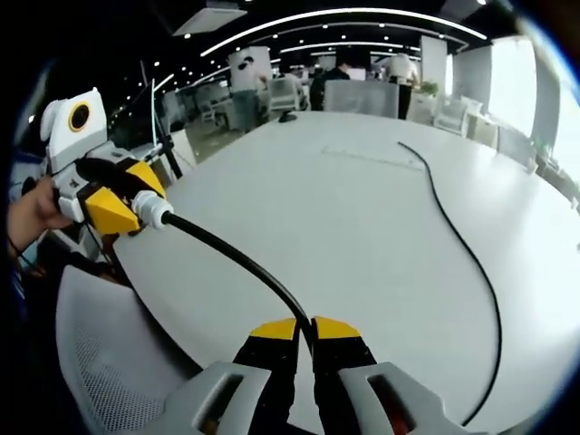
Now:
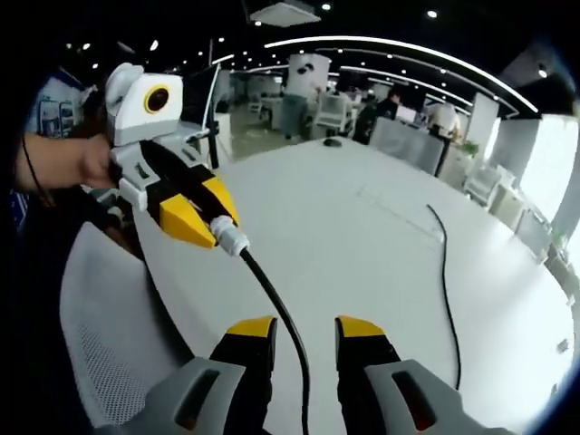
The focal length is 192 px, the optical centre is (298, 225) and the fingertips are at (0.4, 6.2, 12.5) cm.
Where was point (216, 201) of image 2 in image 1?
[138, 181]
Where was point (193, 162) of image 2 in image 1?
[119, 158]
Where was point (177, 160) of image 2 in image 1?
[105, 163]
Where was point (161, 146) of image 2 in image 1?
[93, 158]
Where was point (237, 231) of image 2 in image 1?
[158, 200]
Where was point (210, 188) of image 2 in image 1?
[132, 172]
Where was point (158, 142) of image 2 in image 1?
[90, 156]
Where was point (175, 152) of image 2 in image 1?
[105, 158]
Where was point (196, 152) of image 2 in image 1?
[124, 152]
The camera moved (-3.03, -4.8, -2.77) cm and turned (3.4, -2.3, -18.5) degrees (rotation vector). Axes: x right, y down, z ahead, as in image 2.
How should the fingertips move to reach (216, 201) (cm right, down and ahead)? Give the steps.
Match in image 1: (138, 181)
Lens distortion: too large to triangulate
Depth by eye ≈ 14.2 cm
Right of the camera ≈ -6.6 cm
Down from the camera ≈ -1.9 cm
Offset = (right, down, depth) - fingertips = (-6.6, -1.9, 14.2) - (0.4, 6.2, 12.5) = (-7.0, -8.1, 1.7) cm
Between the fingers? no
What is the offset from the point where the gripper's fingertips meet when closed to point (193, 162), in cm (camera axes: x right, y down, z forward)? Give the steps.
Match in image 1: (119, 158)
Lens distortion: too large to triangulate
Depth by eye ≈ 15.0 cm
Right of the camera ≈ -9.7 cm
Down from the camera ≈ -5.8 cm
Offset = (right, down, depth) - fingertips = (-9.7, -5.8, 15.0) - (0.4, 6.2, 12.5) = (-10.1, -12.0, 2.5) cm
Between the fingers? no
